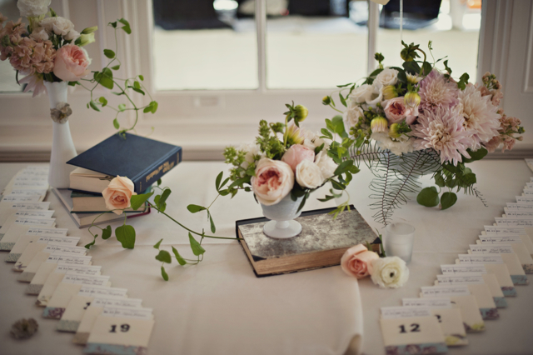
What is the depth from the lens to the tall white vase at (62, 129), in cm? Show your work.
Opposite edges: (59, 82), (63, 188)
Actual size parallel to the image plane ≈ 27.8 cm
Size in pixels = √((63 − 59)² + (188 − 82)²) = 106 px
Focal length ≈ 420 px
Distance = focal length × actual size / size in pixels = 420 × 27.8 / 106 = 110.2 cm
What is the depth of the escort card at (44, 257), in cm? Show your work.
Opposite edges: (18, 279), (85, 248)
Actual size parallel to the image plane ≈ 14.9 cm
Size in pixels = √((85 − 18)² + (279 − 248)²) = 74 px
Distance = focal length × actual size / size in pixels = 420 × 14.9 / 74 = 84.6 cm
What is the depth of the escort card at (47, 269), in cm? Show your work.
Opposite edges: (25, 292), (91, 256)
Actual size parallel to the image plane ≈ 14.3 cm
Size in pixels = √((91 − 25)² + (292 − 256)²) = 75 px
Distance = focal length × actual size / size in pixels = 420 × 14.3 / 75 = 80.1 cm
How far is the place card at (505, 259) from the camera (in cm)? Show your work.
Opposite edges: (469, 249), (523, 284)
Actual size parallel to the image plane ≈ 12.1 cm
Size in pixels = √((523 − 469)² + (284 − 249)²) = 64 px
Distance = focal length × actual size / size in pixels = 420 × 12.1 / 64 = 79.4 cm
